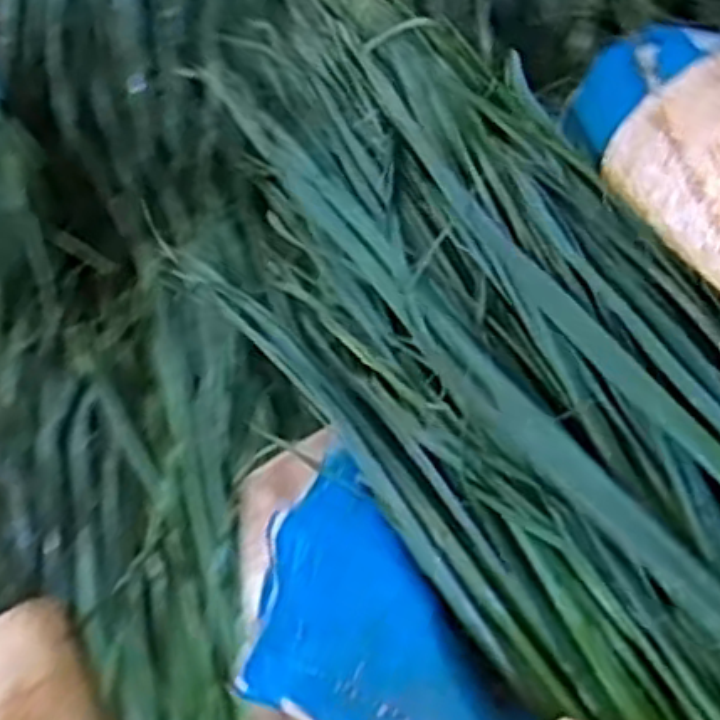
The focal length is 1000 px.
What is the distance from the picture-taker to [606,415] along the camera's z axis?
48.7cm

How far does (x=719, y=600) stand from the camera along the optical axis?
1.412 ft

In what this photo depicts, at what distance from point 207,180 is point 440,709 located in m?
0.754

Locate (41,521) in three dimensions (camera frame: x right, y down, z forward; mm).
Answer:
(-268, 133, 928)

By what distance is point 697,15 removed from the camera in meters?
1.219

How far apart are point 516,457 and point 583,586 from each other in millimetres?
71

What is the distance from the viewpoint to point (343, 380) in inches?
25.61

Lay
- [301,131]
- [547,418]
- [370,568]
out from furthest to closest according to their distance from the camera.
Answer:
[301,131]
[370,568]
[547,418]

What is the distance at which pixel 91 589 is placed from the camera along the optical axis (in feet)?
2.830

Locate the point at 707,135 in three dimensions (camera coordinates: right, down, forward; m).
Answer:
(0.190, -0.123, 0.519)

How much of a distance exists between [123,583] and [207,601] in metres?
0.072

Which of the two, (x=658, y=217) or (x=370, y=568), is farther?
(x=370, y=568)

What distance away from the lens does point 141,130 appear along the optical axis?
116.9cm

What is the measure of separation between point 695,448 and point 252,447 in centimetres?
47.8

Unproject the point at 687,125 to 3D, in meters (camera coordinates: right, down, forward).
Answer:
(0.186, -0.133, 0.539)

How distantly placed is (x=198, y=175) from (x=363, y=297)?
553 mm

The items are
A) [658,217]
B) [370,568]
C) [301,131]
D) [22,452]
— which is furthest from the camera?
[22,452]

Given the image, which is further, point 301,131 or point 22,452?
point 22,452

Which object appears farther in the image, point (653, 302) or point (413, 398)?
point (413, 398)

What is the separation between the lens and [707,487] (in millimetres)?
458

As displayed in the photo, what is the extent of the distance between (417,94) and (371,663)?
1.089 ft

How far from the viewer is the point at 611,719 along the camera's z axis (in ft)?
1.686

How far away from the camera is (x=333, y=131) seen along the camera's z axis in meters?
0.709
